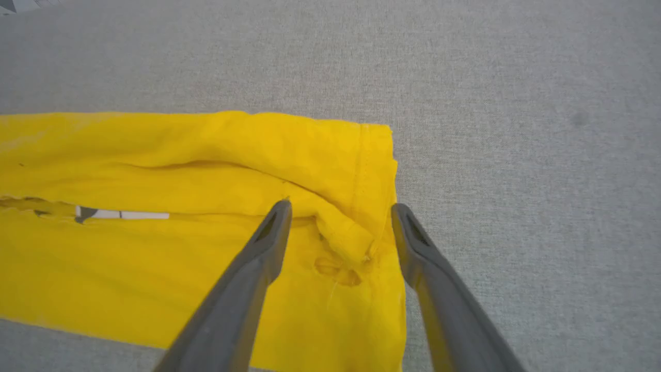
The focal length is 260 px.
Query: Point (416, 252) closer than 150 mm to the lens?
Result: yes
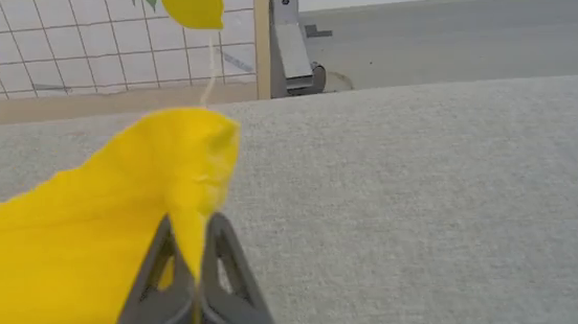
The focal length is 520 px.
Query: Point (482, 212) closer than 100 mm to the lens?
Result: no
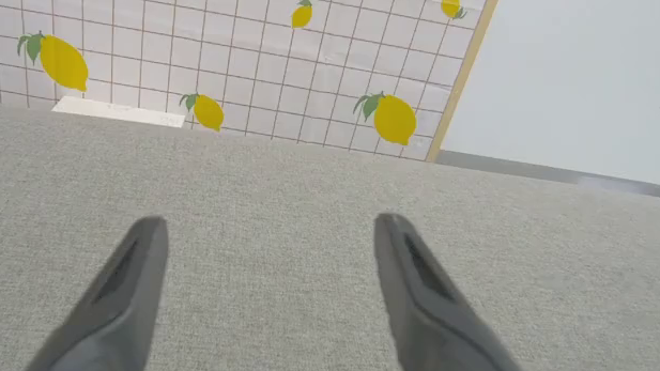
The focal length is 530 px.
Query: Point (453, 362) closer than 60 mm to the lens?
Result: no
